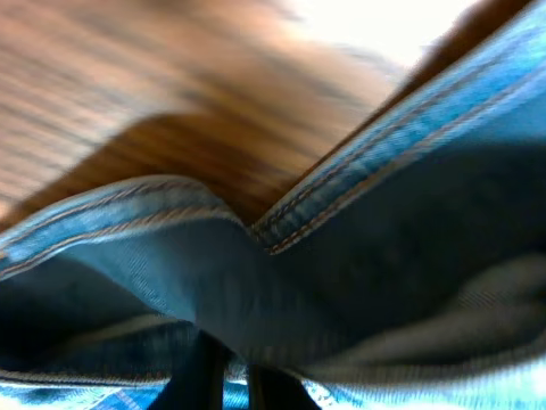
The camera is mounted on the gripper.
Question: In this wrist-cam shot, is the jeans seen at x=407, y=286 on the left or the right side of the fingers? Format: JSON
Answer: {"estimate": "right"}

